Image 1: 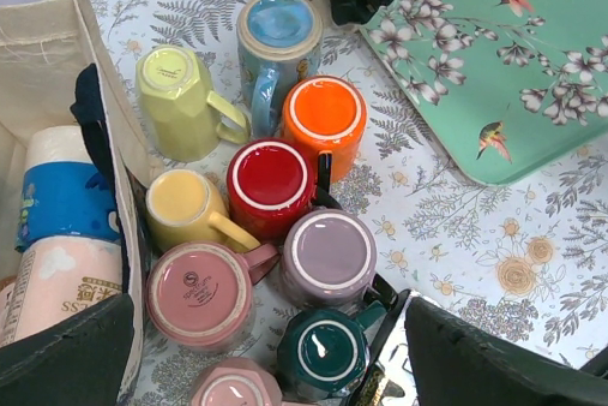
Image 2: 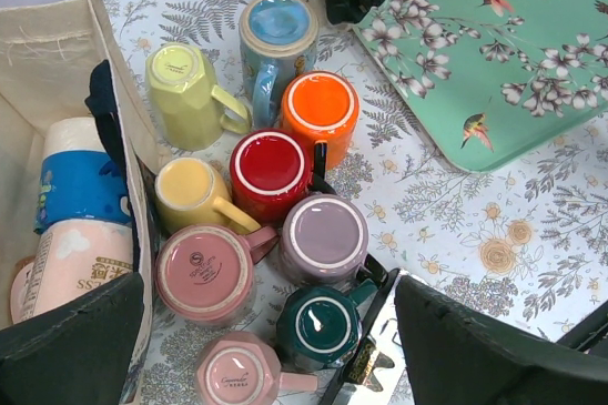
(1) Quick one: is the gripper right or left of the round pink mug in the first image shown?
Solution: Right.
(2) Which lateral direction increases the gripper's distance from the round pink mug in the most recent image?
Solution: Right.
